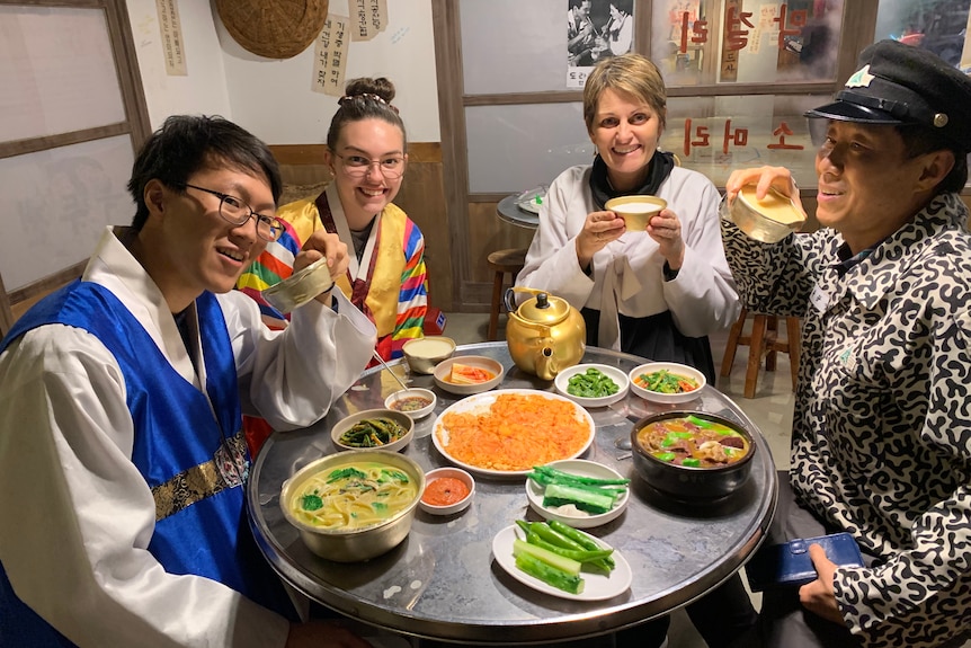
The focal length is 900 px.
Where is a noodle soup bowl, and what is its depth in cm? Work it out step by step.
Pixel: (347, 532)
Edge pixels: (284, 516), (420, 496)
Size in pixels = √((420 - 284)² + (516 - 496)²) = 137 px
Physical size ≈ 19.4 cm
Depth = focal length · physical size / size in pixels = 900 · 19.4 / 137 = 127.4 cm
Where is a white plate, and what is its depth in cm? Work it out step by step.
Pixel: (484, 407)
Edge pixels: (431, 432), (593, 419)
Size in pixels = √((593 - 431)² + (432 - 419)²) = 163 px
Physical size ≈ 29.8 cm
Depth = focal length · physical size / size in pixels = 900 · 29.8 / 163 = 164.5 cm
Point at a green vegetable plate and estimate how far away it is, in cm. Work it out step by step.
Pixel: (590, 577)
Edge pixels: (492, 552), (629, 587)
Size in pixels = √((629 - 492)² + (587 - 552)²) = 141 px
Physical size ≈ 19.3 cm
Depth = focal length · physical size / size in pixels = 900 · 19.3 / 141 = 123.2 cm
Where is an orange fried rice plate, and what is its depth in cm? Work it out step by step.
Pixel: (515, 433)
Edge pixels: (438, 438), (589, 427)
Size in pixels = √((589 - 438)² + (438 - 427)²) = 151 px
Physical size ≈ 26.1 cm
Depth = focal length · physical size / size in pixels = 900 · 26.1 / 151 = 155.6 cm
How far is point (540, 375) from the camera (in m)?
1.748
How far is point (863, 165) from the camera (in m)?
1.402
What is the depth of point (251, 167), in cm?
141.6
